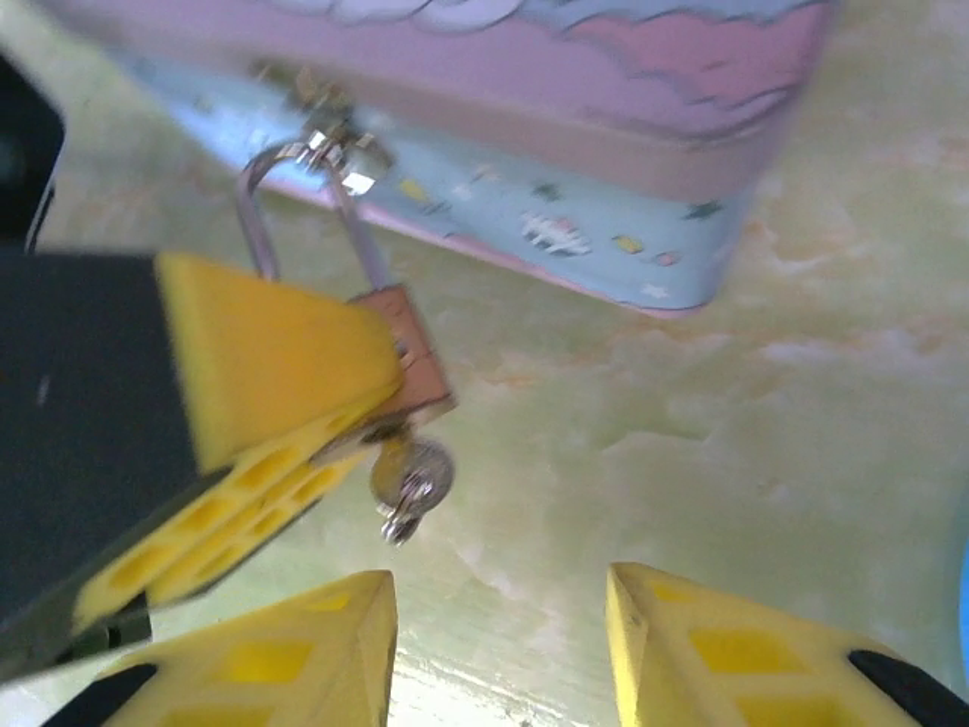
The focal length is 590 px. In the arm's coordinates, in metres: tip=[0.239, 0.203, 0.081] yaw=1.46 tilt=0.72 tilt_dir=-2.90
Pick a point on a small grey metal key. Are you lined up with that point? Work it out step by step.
Small grey metal key: at (411, 485)
Going straight down, the gripper lands at: (574, 556)
Error right in the picture ≈ -0.018 m
Error up in the picture ≈ 0.018 m
Picture right, in the arm's axes = (cos(yaw), sin(yaw)) = (cos(1.46), sin(1.46)) = (0.111, 0.994)
Picture up, in the arm's axes = (-sin(yaw), cos(yaw)) = (-0.994, 0.111)
Move = error right × picture right + error up × picture up = -0.018 × (0.111, 0.994) + 0.018 × (-0.994, 0.111) = (-0.020, -0.016) m
New position = tip + move = (0.239, 0.203) + (-0.020, -0.016) = (0.219, 0.187) m
Distance to move = √((-0.020)² + (-0.016)²) = 0.026 m
Lined up (within 0.02 m)? 0.026 ≥ 0.02, so no
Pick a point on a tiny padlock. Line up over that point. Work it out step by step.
Tiny padlock: at (412, 349)
Going straight down, the gripper lands at: (574, 556)
Error right in the picture ≈ -0.017 m
Error up in the picture ≈ 0.042 m
Picture right, in the arm's axes = (cos(yaw), sin(yaw)) = (cos(1.46), sin(1.46)) = (0.111, 0.994)
Picture up, in the arm's axes = (-sin(yaw), cos(yaw)) = (-0.994, 0.111)
Move = error right × picture right + error up × picture up = -0.017 × (0.111, 0.994) + 0.042 × (-0.994, 0.111) = (-0.044, -0.012) m
New position = tip + move = (0.239, 0.203) + (-0.044, -0.012) = (0.195, 0.191) m
Distance to move = √((-0.044)² + (-0.012)²) = 0.046 m
Lined up before the move (within 0.02 m)? 0.046 ≥ 0.02, so no
